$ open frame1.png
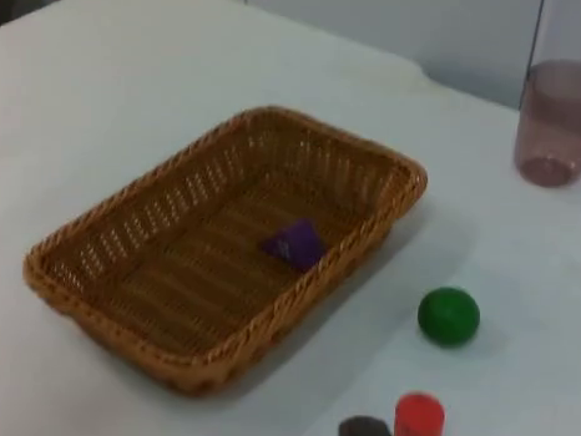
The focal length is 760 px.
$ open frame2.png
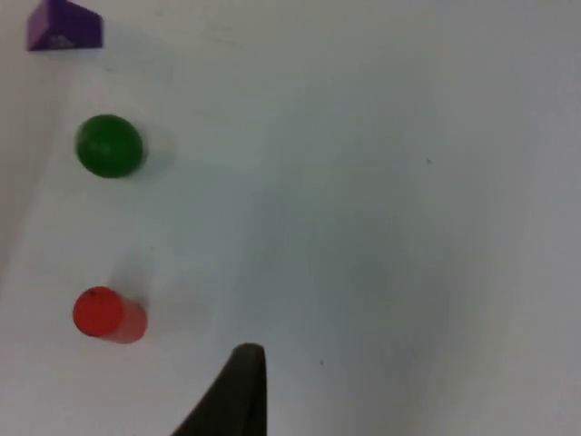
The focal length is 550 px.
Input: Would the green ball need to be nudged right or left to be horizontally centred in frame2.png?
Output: right
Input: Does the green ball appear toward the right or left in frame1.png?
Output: right
